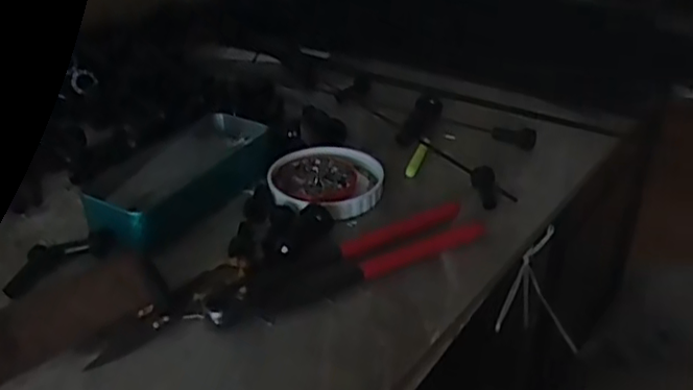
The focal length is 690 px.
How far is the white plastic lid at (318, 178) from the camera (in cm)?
55.1
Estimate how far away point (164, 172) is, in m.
0.508
